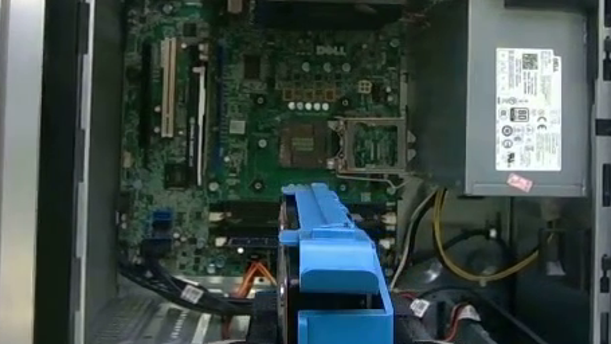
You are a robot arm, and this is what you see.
1.8 centimeters: is the processor chip located at 301,139 wider than that? (Y/N)
Y.

